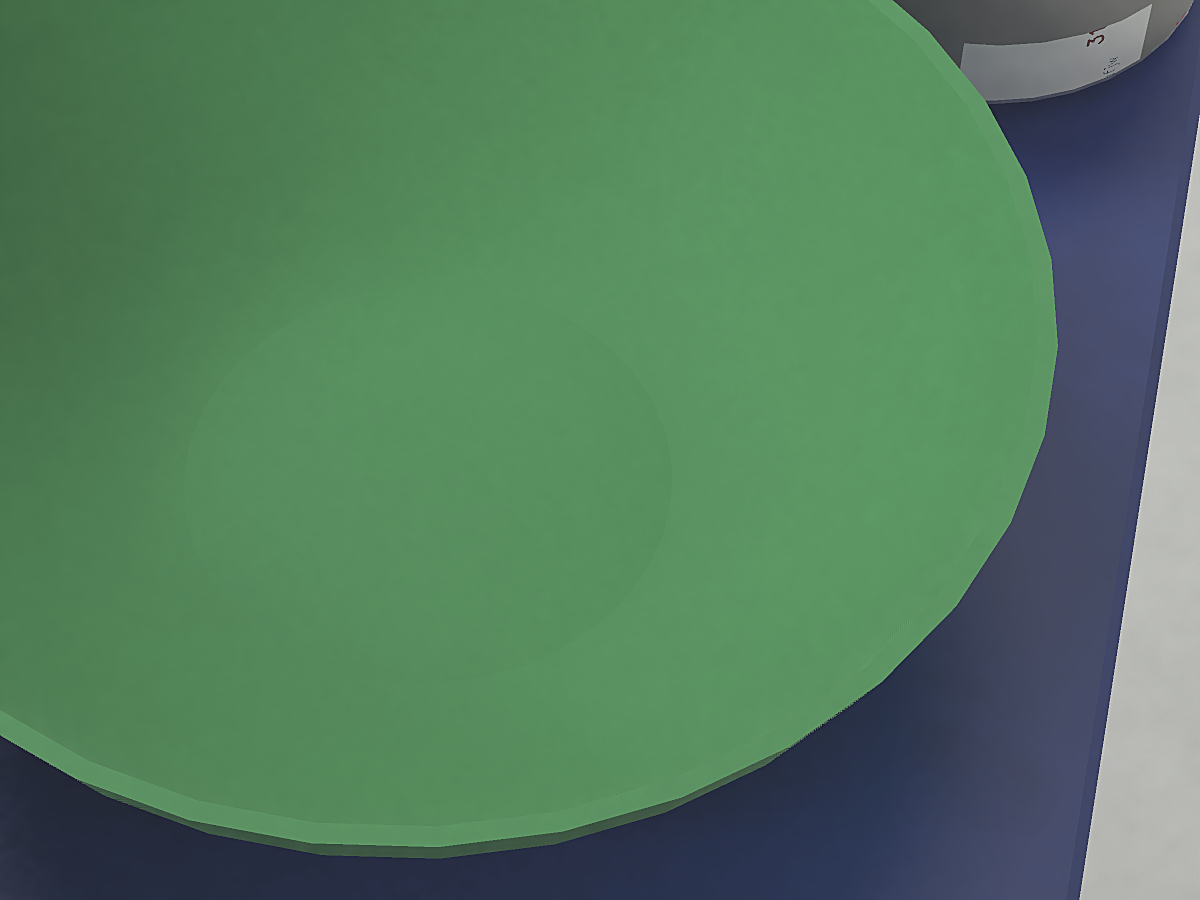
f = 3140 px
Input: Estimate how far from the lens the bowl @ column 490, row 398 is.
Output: Its depth is about 50.0 centimetres.
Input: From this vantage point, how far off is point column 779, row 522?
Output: It's 48.0 centimetres away.
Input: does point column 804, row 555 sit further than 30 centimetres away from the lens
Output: Yep.
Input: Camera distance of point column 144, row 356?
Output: That's 50.1 centimetres.
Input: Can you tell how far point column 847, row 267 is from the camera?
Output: Roughly 49.4 centimetres from the viewpoint.
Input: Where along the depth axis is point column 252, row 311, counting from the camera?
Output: It's roughly 50.8 centimetres from the lens.
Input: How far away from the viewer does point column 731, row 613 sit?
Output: The camera is 47.1 centimetres from point column 731, row 613.
